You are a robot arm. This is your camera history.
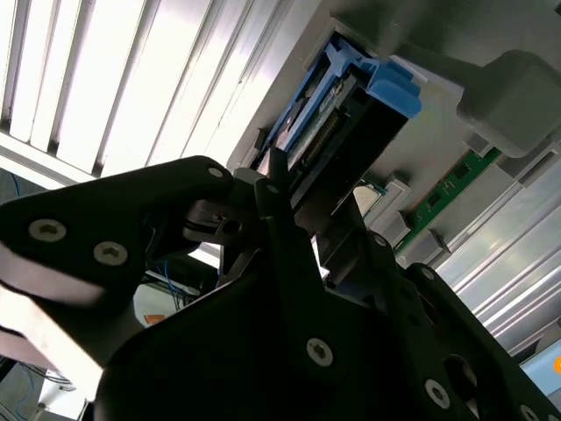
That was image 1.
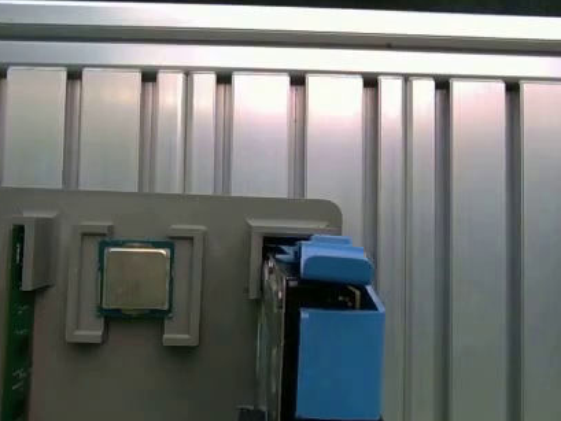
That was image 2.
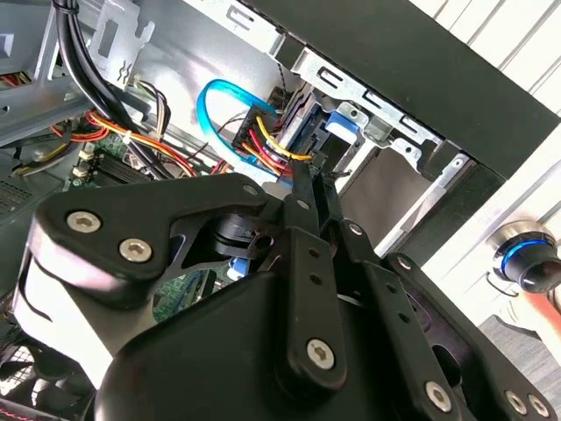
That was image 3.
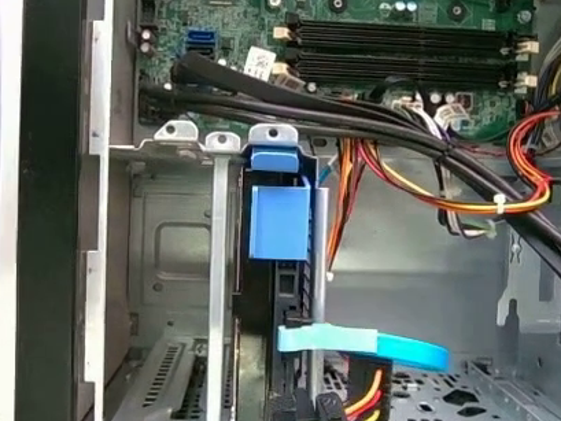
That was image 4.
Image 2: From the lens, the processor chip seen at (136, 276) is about 26 cm away.
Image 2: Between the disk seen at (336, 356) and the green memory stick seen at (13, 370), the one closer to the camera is the disk.
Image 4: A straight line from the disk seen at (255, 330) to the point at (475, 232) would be 18 cm long.
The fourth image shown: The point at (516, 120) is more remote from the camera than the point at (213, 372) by 14 cm.
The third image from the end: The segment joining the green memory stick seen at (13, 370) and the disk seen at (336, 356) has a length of 19 cm.
